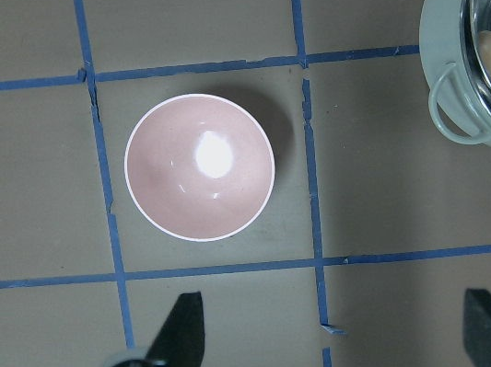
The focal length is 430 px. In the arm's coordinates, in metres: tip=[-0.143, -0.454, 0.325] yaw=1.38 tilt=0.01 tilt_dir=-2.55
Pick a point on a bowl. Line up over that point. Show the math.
Bowl: pixel (199, 157)
Where the gripper would land: (313, 170)
Offset right in the picture ≈ -0.129 m
Offset up in the picture ≈ 0.018 m
Picture right, in the arm's axes = (cos(yaw), sin(yaw)) = (cos(1.38), sin(1.38)) = (0.190, 0.982)
Picture up, in the arm's axes = (-sin(yaw), cos(yaw)) = (-0.982, 0.190)
Move = offset right × picture right + offset up × picture up = -0.129 × (0.190, 0.982) + 0.018 × (-0.982, 0.190) = (-0.042, -0.123) m
New position = tip + move = (-0.143, -0.454) + (-0.042, -0.123) = (-0.185, -0.577) m
Length of the move = √((-0.042)² + (-0.123)²) = 0.130 m
Lined up already (within 0.02 m)? 0.130 ≥ 0.02, so no
